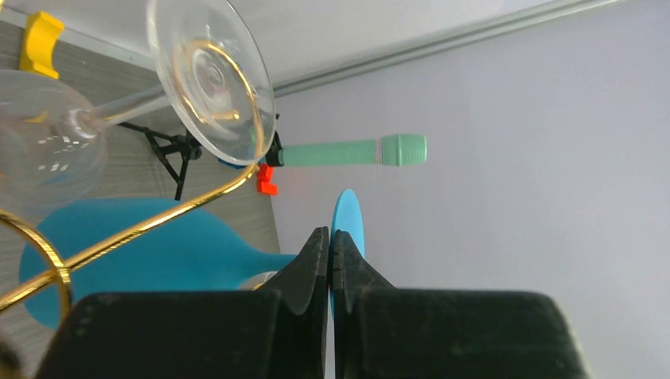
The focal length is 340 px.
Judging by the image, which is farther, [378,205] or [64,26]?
[378,205]

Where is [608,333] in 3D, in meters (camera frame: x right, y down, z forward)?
(0.572, 0.299, 0.705)

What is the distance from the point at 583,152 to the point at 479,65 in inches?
11.02

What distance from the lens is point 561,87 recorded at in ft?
2.289

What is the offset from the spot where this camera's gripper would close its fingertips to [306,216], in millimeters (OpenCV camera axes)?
(-68, 49, 722)

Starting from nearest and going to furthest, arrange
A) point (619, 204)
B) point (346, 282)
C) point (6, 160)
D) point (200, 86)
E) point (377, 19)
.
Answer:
point (346, 282)
point (200, 86)
point (6, 160)
point (377, 19)
point (619, 204)

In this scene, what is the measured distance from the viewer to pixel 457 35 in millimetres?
729

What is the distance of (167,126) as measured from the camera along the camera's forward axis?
0.562 m

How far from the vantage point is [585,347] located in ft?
2.362

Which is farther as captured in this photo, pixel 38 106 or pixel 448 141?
pixel 448 141

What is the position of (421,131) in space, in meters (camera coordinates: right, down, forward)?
(0.198, -0.135, 0.782)

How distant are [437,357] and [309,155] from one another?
46.5 centimetres

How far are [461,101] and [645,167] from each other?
0.375 meters

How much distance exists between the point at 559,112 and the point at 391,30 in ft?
1.276

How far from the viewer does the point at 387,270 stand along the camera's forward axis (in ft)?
2.708

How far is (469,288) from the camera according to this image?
2.547ft

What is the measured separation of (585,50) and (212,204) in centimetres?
80.0

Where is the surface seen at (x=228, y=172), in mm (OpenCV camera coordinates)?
(-222, -37, 713)

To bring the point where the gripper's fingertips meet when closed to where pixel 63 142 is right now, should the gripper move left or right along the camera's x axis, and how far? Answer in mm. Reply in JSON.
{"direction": "left", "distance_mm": 117}

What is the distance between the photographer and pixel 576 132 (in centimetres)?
69.7

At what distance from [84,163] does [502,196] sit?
2.491 ft

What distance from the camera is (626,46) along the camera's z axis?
0.662 m

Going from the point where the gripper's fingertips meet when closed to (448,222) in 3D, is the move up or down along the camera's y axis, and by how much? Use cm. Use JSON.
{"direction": "down", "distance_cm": 5.5}

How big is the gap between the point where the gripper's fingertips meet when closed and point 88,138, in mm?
120

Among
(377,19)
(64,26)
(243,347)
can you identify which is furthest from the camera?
(377,19)

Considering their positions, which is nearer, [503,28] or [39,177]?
[39,177]

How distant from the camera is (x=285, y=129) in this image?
872 millimetres
